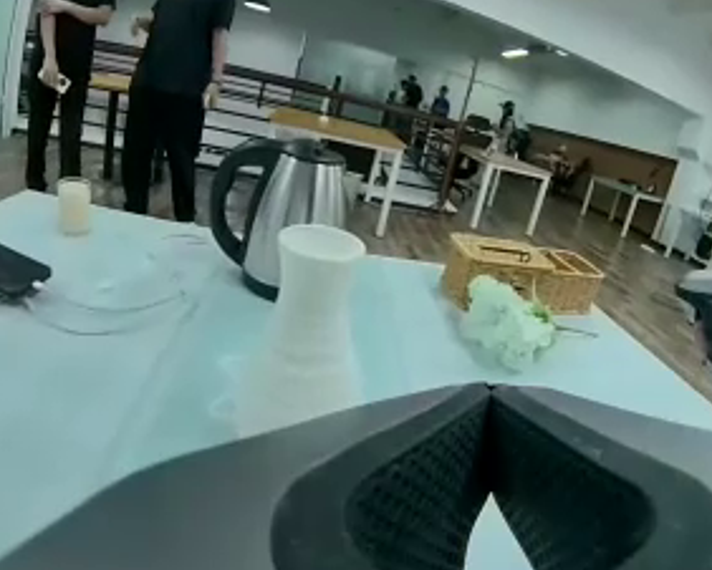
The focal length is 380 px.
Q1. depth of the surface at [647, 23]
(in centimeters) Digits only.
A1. 290.7

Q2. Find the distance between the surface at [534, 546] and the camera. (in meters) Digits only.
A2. 0.090

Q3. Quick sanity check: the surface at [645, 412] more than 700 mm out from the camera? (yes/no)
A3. no

